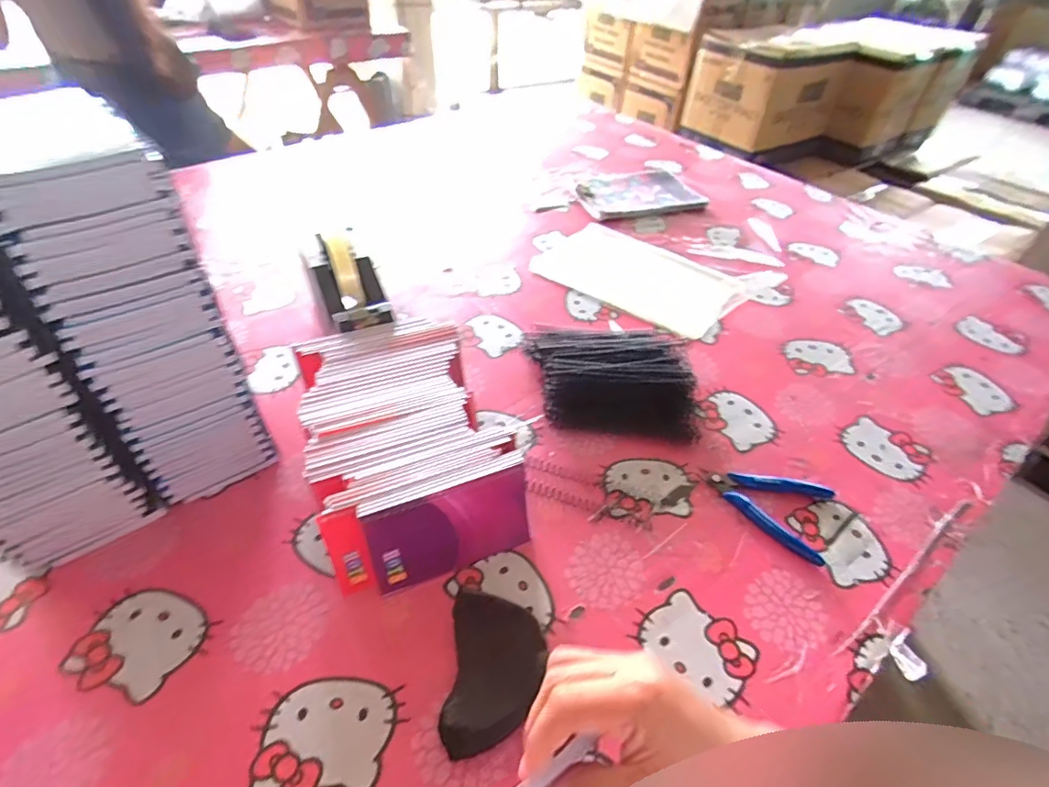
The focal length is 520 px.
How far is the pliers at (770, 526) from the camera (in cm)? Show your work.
Opposite edges: (710, 476), (833, 499)
Real span across the view ≈ 11.6 cm
Span in the image = √((833 - 710)² + (499 - 476)²) = 125 px
Depth = focal length · real span / span in the image = 520 · 11.6 / 125 = 48.3 cm
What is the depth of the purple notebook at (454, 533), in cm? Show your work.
Opposite edges: (367, 551), (526, 501)
Real span across the view ≈ 13.3 cm
Span in the image = √((526 - 367)² + (551 - 501)²) = 167 px
Depth = focal length · real span / span in the image = 520 · 13.3 / 167 = 41.4 cm
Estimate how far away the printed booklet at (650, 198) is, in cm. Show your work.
Opposite edges: (581, 205), (694, 190)
Real span across the view ≈ 21.2 cm
Span in the image = √((694 - 581)² + (205 - 190)²) = 114 px
Depth = focal length · real span / span in the image = 520 · 21.2 / 114 = 96.7 cm
